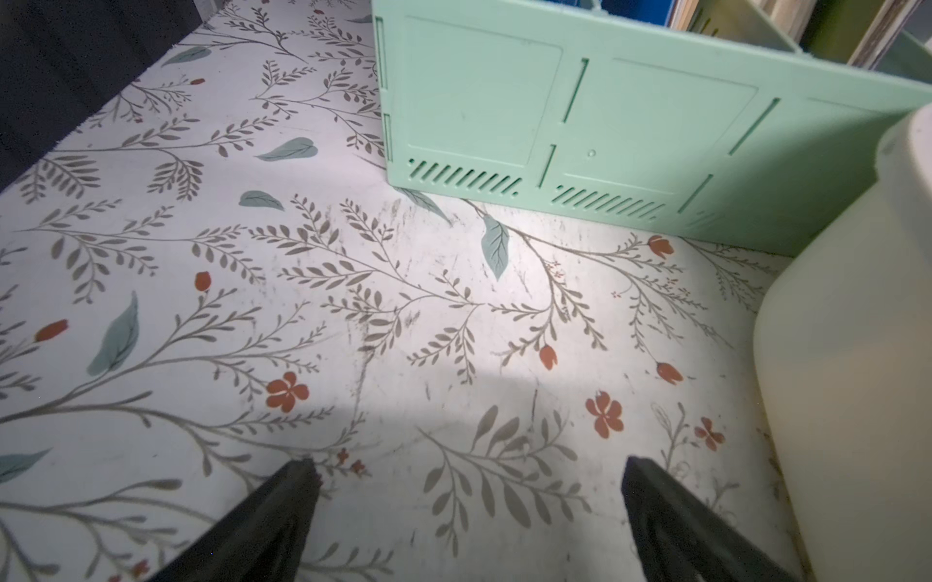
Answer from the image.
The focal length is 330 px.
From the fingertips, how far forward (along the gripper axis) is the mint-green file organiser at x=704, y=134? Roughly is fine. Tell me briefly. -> Roughly 96 millimetres ahead of the tips.
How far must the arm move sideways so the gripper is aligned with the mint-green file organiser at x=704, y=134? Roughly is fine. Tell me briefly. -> From here, 106 millimetres right.
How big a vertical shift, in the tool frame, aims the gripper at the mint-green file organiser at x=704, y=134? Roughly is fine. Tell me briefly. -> 80 millimetres up in the tool frame.
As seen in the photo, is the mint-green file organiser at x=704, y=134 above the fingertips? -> Yes.
